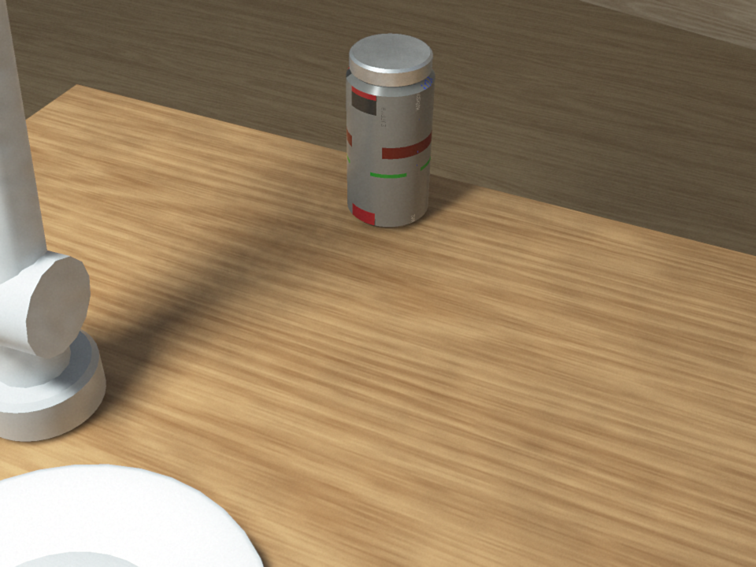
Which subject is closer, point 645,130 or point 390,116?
point 390,116

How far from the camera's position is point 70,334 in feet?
1.965

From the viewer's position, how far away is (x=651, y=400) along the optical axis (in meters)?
0.654

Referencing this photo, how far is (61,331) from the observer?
1.932 ft

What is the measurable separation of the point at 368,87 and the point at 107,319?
0.260 m

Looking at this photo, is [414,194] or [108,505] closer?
[108,505]

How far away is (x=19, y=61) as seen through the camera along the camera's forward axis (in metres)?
2.459

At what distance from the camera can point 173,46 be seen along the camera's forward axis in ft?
8.313

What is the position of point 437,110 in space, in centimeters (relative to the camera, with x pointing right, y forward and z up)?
(14.2, 229.1, 41.3)

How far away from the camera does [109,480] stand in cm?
57.4

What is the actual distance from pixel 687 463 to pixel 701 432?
0.099ft

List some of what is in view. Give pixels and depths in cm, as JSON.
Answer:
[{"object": "jar", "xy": [389, 129], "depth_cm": 73.2}]

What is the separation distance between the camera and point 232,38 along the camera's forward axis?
8.431ft

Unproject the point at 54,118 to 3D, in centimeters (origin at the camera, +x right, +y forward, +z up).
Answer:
(-31.4, 93.0, 16.0)

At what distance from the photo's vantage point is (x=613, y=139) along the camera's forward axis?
7.212 feet

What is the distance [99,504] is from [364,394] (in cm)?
18.7

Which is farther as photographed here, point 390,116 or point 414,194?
point 414,194

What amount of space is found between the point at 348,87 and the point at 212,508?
0.340m
